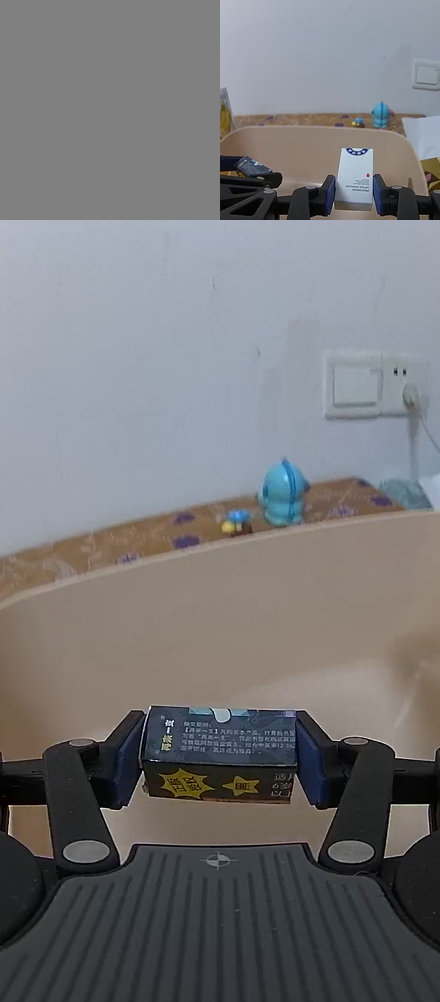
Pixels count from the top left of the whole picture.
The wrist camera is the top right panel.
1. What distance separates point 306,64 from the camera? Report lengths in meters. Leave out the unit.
0.565
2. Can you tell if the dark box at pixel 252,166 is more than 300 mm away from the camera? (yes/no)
no
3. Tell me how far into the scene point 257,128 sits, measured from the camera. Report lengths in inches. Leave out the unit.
12.3
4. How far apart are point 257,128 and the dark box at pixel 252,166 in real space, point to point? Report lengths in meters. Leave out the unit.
0.111
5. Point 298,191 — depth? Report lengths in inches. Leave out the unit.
3.5
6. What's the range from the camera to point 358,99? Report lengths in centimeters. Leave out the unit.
58.9
